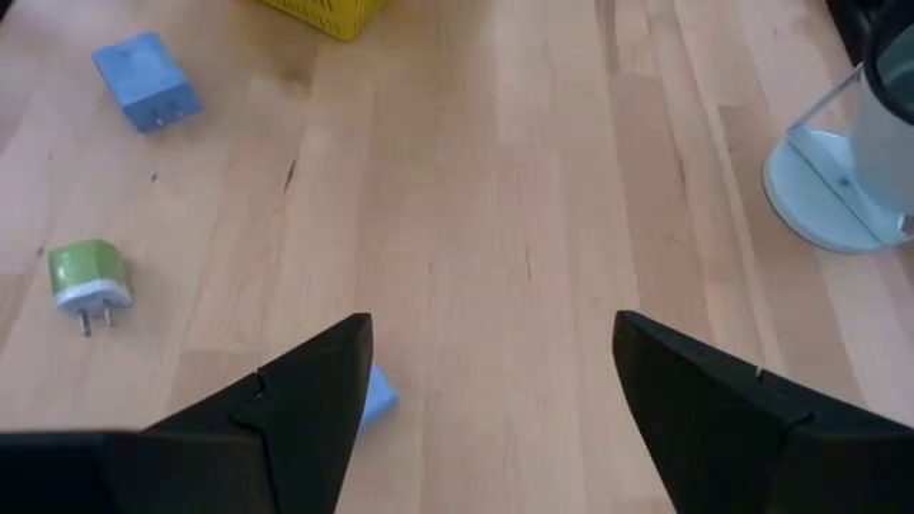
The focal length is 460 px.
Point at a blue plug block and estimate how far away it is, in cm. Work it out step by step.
Location: (144, 77)
Endpoints: (123, 41), (169, 122)
Size in pixels = √((169 - 123)² + (122 - 41)²) = 93 px
True size ≈ 6.0 cm
Depth = focal length × true size / size in pixels = 460 × 6.0 / 93 = 29.7 cm
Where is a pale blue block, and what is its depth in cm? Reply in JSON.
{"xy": [382, 394], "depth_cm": 24.1}
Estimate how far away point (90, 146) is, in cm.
31.0
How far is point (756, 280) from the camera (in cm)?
32.2
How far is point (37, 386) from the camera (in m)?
0.249
